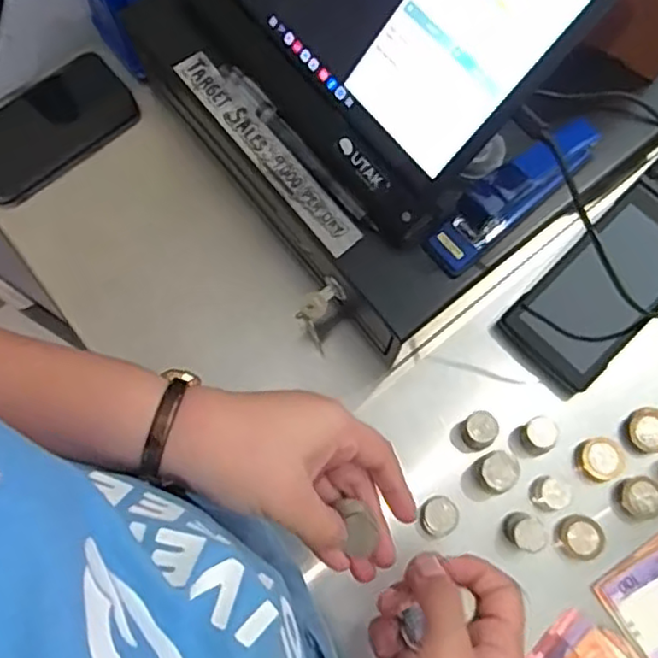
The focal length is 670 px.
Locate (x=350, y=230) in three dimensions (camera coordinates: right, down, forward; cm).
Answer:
(1.5, -6.7, 45.0)

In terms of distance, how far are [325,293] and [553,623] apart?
0.913ft

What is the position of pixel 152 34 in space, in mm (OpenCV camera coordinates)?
(-145, -241, 534)

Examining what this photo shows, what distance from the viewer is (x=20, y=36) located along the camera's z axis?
57.9 centimetres

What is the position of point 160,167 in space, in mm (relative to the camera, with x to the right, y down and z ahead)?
(-148, -142, 575)

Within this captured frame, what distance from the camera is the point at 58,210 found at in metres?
0.57

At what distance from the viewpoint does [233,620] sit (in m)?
0.25

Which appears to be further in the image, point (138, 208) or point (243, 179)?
point (138, 208)

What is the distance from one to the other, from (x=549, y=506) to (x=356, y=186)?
0.27m

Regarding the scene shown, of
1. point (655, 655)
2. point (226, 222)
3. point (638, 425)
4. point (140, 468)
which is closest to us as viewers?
point (140, 468)

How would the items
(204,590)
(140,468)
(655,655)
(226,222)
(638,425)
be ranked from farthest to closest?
(226,222) > (638,425) > (655,655) > (140,468) > (204,590)

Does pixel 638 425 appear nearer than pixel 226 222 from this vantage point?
Yes

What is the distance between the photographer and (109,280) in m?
0.56

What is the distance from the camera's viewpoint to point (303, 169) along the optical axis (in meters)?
0.46

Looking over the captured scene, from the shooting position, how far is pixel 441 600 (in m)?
0.32

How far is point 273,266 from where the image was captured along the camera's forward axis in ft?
1.86

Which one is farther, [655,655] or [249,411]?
[655,655]

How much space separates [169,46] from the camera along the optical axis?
21.61 inches

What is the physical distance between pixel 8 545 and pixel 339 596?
42.6 cm

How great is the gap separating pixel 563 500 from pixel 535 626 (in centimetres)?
8.8

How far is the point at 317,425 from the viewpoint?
324 mm

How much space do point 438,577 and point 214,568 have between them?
0.12 m

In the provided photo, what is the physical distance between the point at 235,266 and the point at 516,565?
0.32 metres
